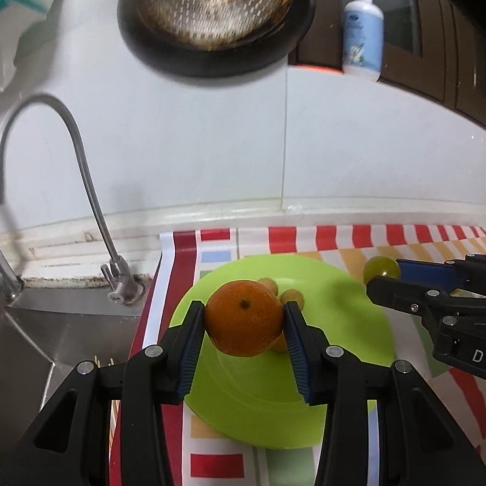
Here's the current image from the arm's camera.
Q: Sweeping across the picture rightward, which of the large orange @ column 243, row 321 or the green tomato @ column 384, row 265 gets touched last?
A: the green tomato
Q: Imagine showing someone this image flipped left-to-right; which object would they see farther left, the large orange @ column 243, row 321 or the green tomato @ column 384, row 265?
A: the green tomato
